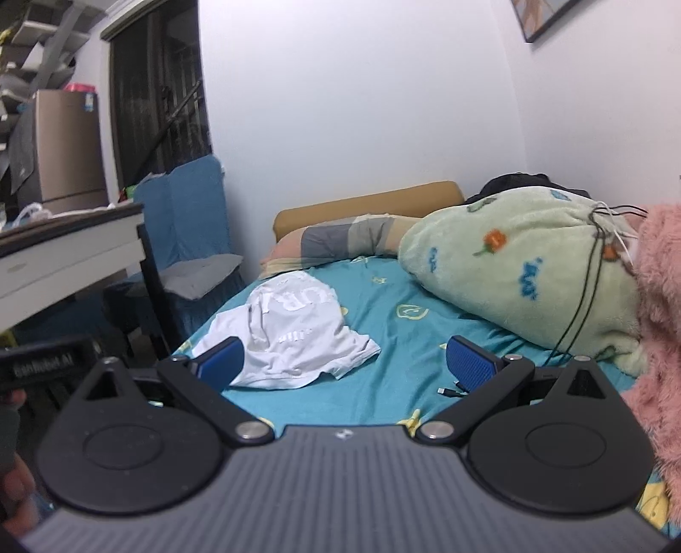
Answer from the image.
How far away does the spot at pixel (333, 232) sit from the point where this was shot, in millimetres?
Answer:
1081 mm.
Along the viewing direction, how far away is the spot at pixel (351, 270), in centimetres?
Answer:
96 cm.
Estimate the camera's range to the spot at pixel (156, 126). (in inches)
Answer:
65 in.
